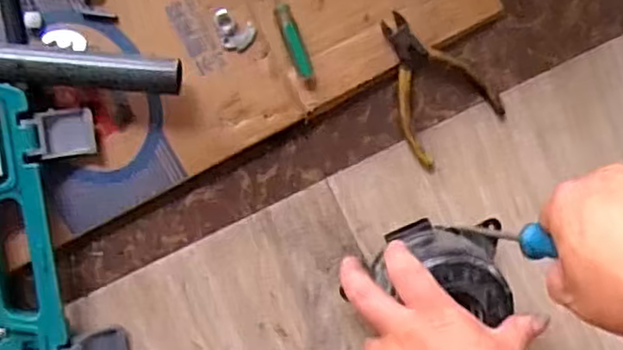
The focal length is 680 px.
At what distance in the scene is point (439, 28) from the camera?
0.510 m

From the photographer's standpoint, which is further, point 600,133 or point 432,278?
point 600,133

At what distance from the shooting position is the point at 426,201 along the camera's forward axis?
541 millimetres

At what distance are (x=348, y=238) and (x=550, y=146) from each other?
17.8 centimetres

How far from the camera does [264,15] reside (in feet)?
1.650

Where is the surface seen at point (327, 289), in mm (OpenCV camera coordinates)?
(13, 91, 547)

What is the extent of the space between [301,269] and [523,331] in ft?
0.577

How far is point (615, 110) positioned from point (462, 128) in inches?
5.01

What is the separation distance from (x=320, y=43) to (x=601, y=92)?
0.231 meters

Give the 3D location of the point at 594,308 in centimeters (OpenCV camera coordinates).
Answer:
(12.9, 6.0, 30.6)

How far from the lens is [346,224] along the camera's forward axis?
0.541 metres

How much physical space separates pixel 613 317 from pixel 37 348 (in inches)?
15.71

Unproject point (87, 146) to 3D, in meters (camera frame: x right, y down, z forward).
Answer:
(-0.163, -0.021, 0.504)

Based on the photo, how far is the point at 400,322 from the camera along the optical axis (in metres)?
0.453

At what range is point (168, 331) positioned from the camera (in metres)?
0.546

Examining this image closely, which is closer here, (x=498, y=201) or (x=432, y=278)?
(x=432, y=278)

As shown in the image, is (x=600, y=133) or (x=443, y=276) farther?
(x=600, y=133)

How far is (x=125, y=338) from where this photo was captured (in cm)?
53.9

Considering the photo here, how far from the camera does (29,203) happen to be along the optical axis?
0.486 meters

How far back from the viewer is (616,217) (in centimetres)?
30.2

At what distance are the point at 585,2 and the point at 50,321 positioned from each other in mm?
473
